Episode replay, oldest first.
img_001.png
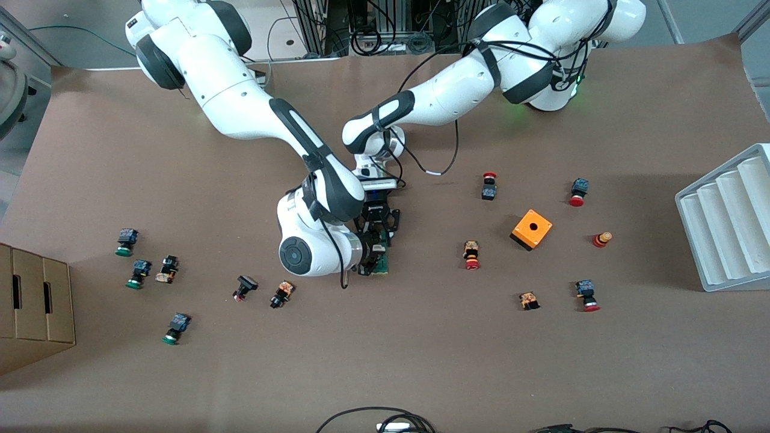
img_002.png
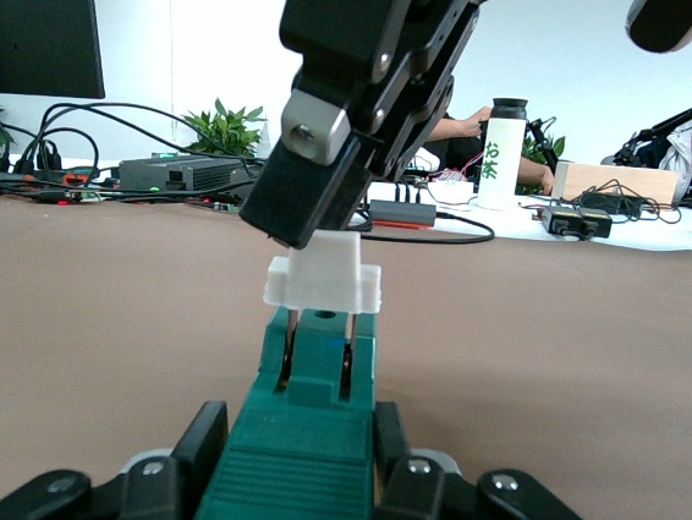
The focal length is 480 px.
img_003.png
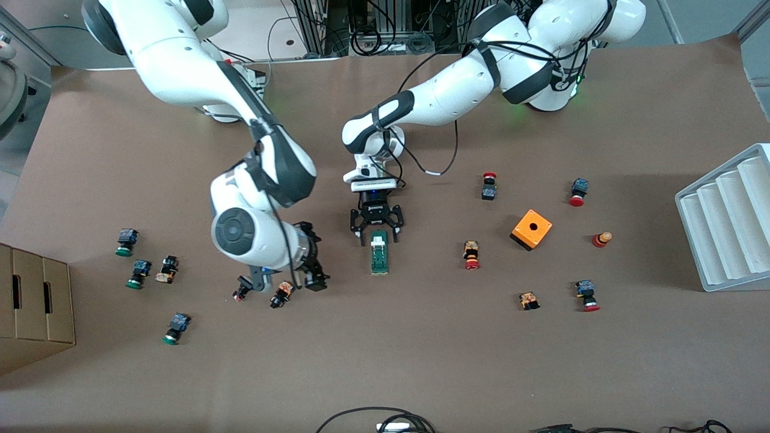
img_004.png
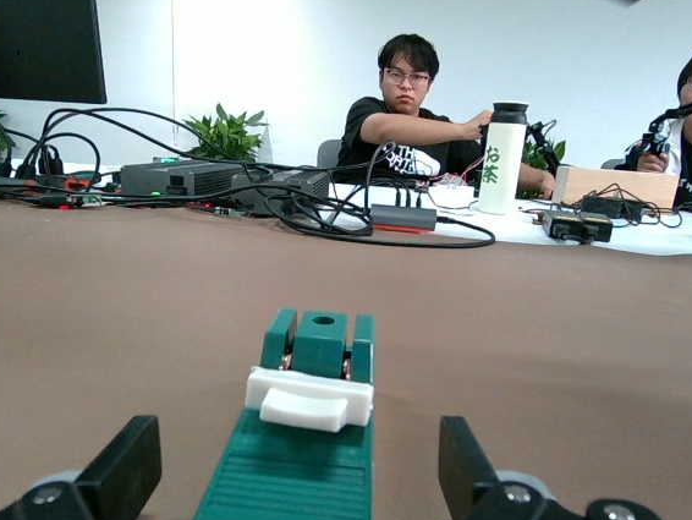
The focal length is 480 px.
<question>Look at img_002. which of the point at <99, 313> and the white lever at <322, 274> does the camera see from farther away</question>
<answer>the point at <99, 313></answer>
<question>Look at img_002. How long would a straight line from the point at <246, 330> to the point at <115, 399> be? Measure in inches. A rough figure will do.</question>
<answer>4 inches</answer>
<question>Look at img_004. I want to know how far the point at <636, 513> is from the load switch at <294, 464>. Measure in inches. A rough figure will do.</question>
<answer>3 inches</answer>
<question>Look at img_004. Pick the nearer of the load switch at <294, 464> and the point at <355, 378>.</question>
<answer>the load switch at <294, 464></answer>
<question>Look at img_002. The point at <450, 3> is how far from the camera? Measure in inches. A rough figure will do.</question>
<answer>6 inches</answer>
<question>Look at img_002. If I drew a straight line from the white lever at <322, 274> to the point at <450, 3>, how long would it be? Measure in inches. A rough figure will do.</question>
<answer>4 inches</answer>
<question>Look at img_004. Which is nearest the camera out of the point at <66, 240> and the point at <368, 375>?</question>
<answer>the point at <368, 375></answer>
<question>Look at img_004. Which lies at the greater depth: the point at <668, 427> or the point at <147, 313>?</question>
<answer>the point at <147, 313></answer>
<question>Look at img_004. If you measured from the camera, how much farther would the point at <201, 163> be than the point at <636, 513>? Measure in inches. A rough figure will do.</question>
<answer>29 inches</answer>
